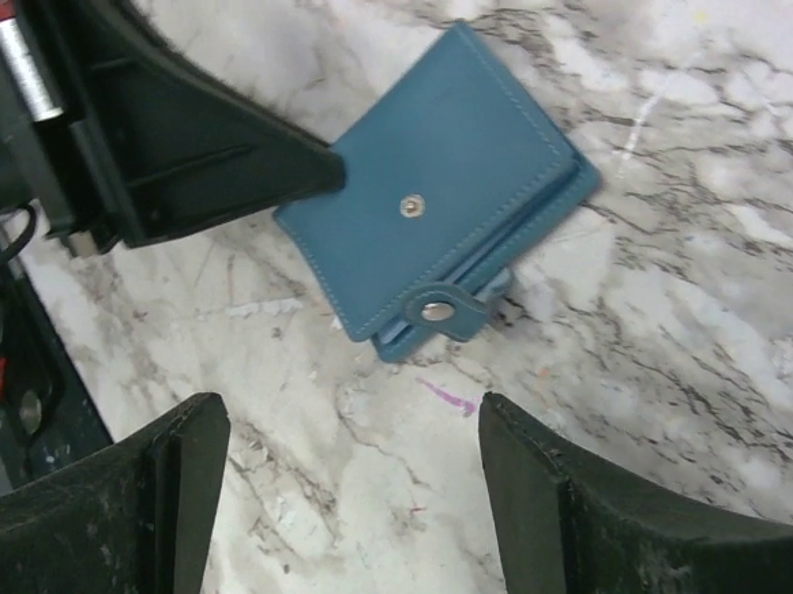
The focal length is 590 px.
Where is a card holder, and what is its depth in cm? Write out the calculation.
Location: (470, 176)
Endpoints: (336, 308), (537, 107)
Apparent size = sqrt((537 - 336)**2 + (308 - 107)**2) = 284 px
True size ~ 10.2 cm
Distance from the camera = focal length * true size / apparent size = 590 * 10.2 / 284 = 21.2 cm
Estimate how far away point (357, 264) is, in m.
0.23
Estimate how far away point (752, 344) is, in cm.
16.5
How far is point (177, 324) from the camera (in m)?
0.33
